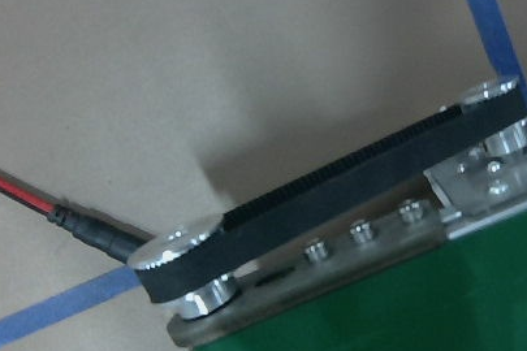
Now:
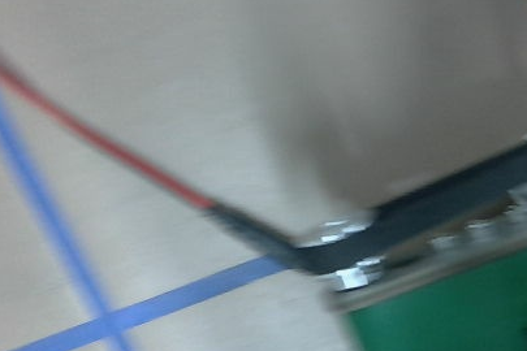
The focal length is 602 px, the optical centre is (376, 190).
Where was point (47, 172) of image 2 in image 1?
out of view
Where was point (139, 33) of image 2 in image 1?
out of view
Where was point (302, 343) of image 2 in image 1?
out of view
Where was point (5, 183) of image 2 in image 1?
out of view
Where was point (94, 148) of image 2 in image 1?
out of view
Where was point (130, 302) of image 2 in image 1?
out of view
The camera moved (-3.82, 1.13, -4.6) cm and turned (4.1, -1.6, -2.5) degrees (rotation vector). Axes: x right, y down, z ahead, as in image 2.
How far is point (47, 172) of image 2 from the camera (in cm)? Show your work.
Match in image 1: out of view, so can't triangulate
Depth ≈ 26.8 cm
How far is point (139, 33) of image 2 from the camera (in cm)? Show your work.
Match in image 1: out of view, so can't triangulate
Depth ≈ 25.9 cm
